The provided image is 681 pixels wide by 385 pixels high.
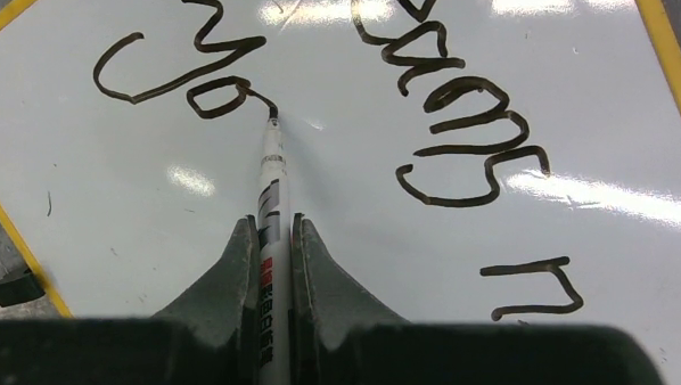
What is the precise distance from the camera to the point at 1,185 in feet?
0.722

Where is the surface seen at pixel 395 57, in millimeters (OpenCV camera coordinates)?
(19, -47, 174)

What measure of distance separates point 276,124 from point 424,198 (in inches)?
2.46

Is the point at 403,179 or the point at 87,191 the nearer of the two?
the point at 403,179

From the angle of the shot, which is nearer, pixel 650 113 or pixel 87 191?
pixel 650 113

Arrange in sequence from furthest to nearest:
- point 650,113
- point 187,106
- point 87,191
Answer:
point 87,191
point 187,106
point 650,113

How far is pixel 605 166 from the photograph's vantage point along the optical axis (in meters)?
0.176

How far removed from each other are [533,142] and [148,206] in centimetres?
15.7

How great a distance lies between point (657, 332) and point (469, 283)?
0.221ft

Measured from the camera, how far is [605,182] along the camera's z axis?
178 mm

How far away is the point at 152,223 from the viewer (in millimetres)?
214

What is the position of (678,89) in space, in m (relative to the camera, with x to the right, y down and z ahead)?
(0.104, -0.032, 0.163)

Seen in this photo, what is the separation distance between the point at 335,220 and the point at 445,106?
6.1 centimetres

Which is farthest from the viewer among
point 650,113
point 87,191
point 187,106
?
point 87,191

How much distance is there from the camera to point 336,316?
77mm

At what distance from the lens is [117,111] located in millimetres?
198

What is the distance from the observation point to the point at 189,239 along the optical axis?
0.214 metres

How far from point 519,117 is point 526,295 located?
0.227ft

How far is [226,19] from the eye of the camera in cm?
17.9

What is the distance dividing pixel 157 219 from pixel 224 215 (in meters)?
0.033

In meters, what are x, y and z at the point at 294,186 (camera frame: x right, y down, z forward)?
(-0.019, -0.003, 0.197)

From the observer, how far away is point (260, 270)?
0.102m

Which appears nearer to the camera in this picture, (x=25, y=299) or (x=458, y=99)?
(x=458, y=99)
